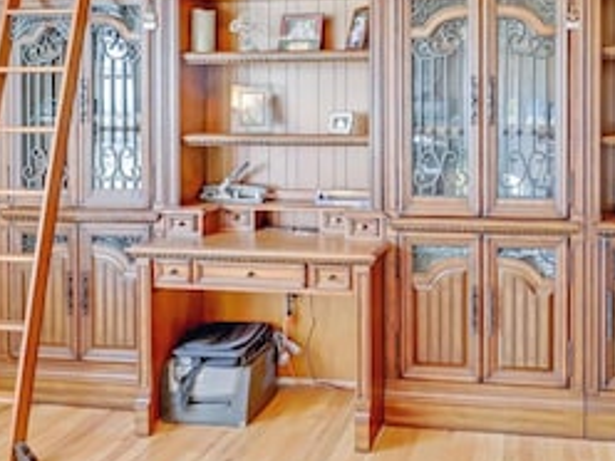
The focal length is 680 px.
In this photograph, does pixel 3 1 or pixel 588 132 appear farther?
pixel 3 1

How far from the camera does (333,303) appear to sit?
146 inches

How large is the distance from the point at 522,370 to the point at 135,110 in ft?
7.48

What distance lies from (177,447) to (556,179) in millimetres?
2023

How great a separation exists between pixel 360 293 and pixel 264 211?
32.1 inches

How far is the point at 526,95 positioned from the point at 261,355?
180 cm

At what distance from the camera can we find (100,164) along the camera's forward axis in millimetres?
3751

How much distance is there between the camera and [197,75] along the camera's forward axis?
12.1 ft

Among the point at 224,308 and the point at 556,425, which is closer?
the point at 556,425

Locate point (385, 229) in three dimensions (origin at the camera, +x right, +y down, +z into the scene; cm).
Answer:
(39, -1, 324)

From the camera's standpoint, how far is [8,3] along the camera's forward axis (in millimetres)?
3580

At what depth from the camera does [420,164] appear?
3.17m

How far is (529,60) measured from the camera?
2894mm

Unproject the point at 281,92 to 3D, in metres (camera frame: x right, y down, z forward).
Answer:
(-0.12, -0.74, 3.66)

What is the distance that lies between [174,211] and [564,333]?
195 cm

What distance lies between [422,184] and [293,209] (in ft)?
2.38

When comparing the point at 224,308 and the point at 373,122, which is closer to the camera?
the point at 373,122

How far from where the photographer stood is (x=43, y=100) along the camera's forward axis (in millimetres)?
3804

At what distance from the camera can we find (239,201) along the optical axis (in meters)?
3.68

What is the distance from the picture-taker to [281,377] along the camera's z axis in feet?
12.7

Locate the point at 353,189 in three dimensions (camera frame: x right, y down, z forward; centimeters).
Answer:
(26, -22, 356)
